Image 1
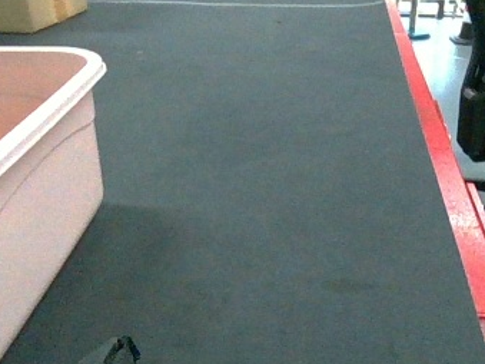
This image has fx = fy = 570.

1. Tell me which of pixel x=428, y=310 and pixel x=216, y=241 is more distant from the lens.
Pixel x=216, y=241
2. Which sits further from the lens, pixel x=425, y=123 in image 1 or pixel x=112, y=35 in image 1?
Pixel x=112, y=35 in image 1
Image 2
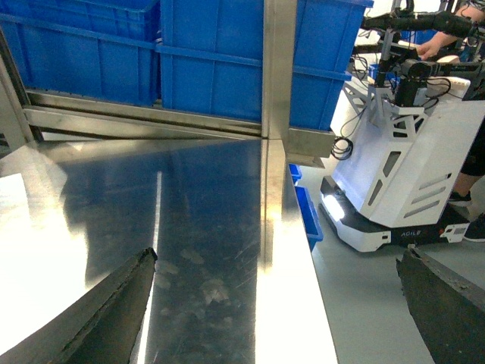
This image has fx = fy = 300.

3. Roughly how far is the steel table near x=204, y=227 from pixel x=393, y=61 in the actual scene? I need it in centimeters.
Around 121.4 centimetres
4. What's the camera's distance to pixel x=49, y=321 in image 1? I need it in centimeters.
Around 43.9 centimetres
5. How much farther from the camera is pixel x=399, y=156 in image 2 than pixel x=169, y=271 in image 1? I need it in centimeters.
88.3 centimetres
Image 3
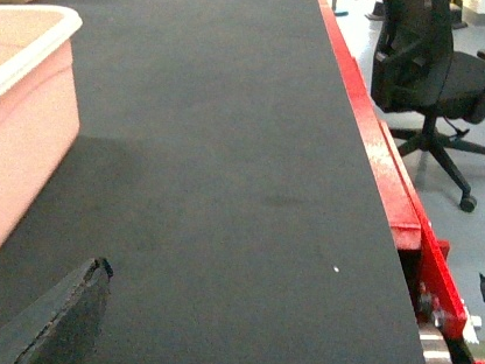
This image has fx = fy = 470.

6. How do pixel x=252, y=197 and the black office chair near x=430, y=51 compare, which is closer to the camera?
Pixel x=252, y=197
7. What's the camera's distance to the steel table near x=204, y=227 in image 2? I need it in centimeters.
Around 45.0 centimetres
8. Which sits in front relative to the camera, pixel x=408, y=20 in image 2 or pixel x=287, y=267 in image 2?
Pixel x=287, y=267 in image 2
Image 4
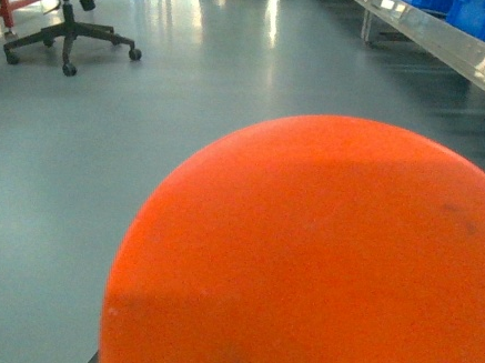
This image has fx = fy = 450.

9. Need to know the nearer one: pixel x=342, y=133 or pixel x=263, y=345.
Pixel x=263, y=345
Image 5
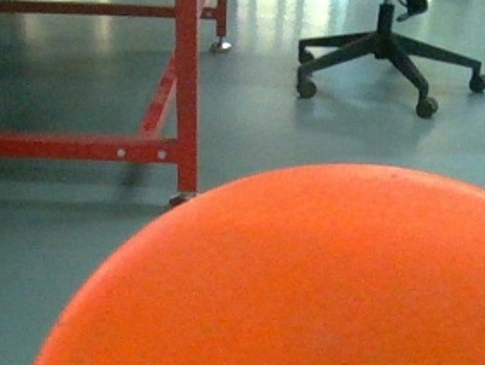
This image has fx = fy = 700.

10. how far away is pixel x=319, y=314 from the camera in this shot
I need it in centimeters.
Around 7.3 centimetres
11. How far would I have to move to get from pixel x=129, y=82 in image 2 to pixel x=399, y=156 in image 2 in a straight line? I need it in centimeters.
Around 116.4 centimetres
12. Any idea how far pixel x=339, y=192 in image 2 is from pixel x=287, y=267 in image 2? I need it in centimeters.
Around 143.4 centimetres
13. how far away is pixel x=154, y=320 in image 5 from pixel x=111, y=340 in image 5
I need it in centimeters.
Around 0.5 centimetres
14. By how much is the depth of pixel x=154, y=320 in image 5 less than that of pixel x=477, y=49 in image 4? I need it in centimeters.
112.3 centimetres
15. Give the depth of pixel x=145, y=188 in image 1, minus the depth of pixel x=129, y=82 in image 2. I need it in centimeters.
-19.5 centimetres
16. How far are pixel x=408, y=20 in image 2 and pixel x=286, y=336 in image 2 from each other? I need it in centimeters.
Around 131.8 centimetres
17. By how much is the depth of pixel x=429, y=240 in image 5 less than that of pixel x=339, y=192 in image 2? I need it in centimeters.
164.9 centimetres
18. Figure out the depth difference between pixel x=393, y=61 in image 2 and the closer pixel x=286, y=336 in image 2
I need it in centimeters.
Around 96.1 centimetres
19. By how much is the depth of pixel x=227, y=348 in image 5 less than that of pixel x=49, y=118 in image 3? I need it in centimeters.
38.6 centimetres
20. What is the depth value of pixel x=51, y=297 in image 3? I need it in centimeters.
Around 8.8 centimetres
